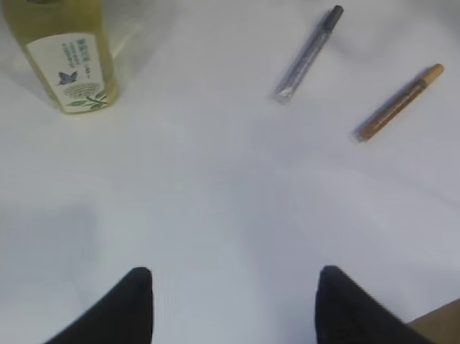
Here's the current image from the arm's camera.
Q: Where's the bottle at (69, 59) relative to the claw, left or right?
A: left
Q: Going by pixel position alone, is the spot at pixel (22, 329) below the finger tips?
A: yes
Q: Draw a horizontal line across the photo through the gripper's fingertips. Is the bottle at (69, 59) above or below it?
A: above
